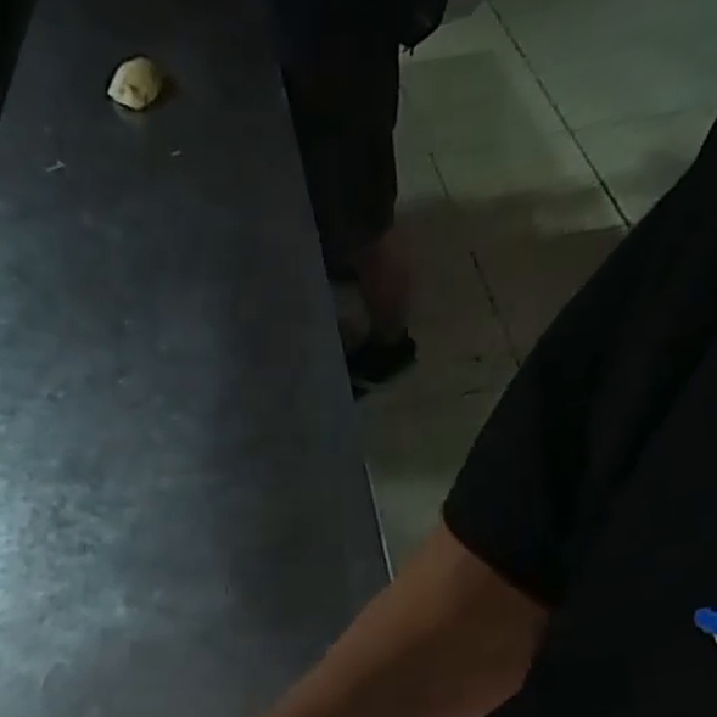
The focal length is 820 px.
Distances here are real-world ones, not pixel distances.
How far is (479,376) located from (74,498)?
1.153 meters

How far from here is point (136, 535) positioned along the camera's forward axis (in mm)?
665

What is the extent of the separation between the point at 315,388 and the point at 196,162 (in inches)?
13.00

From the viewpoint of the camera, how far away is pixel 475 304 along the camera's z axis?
1742 mm

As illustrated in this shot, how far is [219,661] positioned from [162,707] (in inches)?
1.92

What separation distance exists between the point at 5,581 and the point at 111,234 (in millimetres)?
403

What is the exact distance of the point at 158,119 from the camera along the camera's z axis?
1.004 metres

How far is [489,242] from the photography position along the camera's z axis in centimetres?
184.3

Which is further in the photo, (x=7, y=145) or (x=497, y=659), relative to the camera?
(x=7, y=145)

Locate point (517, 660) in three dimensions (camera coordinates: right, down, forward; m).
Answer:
(0.069, 0.131, 0.361)

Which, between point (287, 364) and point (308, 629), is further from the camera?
point (287, 364)

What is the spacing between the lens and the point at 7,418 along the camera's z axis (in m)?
0.751

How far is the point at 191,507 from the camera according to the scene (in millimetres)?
676

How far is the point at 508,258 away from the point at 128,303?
1183 mm

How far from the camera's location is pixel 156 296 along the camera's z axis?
2.766 feet

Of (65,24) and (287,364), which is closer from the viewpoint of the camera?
(287,364)

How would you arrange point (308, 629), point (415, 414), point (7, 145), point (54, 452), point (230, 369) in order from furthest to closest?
point (415, 414) → point (7, 145) → point (230, 369) → point (54, 452) → point (308, 629)

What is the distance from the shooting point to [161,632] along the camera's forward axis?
616mm

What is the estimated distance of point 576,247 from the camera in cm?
194.8

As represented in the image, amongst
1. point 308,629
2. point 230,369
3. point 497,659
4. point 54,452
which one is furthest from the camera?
point 230,369

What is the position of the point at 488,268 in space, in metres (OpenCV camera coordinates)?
(0.288, -0.199, 1.818)

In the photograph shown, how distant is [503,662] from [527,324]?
1486 mm

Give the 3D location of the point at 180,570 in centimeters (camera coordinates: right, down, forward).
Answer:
(-13.8, 16.5, 64.4)
